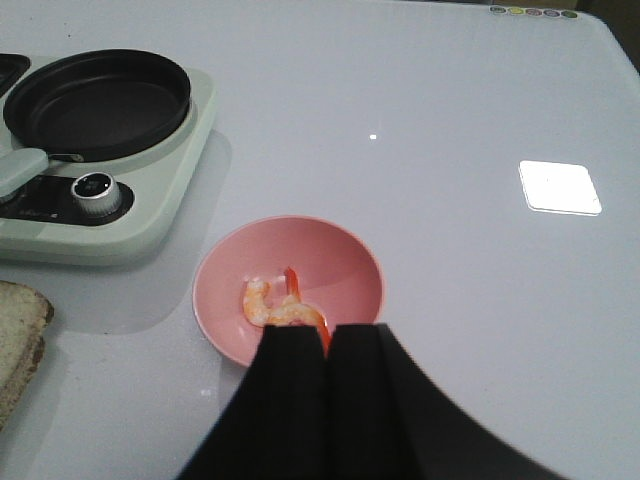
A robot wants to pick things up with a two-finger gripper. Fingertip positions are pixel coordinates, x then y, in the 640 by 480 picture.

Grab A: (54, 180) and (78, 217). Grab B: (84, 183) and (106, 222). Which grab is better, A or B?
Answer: B

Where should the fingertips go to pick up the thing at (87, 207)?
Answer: [[62, 211], [135, 190]]

